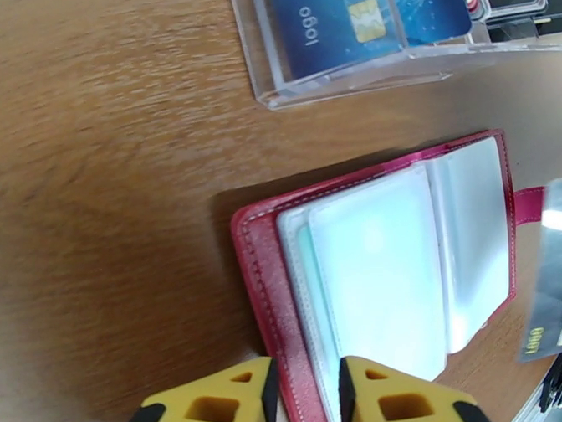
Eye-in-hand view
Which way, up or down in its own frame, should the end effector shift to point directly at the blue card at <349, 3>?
up
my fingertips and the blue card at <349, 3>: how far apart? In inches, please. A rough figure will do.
4
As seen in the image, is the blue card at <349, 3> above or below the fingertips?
above
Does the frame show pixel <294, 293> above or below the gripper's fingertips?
above
